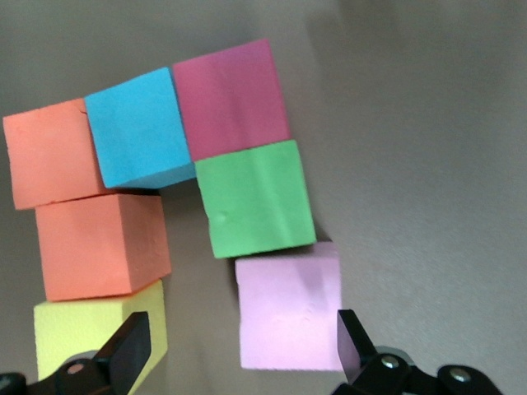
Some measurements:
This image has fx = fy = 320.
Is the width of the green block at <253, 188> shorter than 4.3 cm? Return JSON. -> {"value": false}
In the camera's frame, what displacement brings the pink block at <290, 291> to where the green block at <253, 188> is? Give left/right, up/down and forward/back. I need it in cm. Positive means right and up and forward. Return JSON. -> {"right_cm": -2.1, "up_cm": 5.8, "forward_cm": 0.4}
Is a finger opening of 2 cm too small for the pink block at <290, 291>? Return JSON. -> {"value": true}
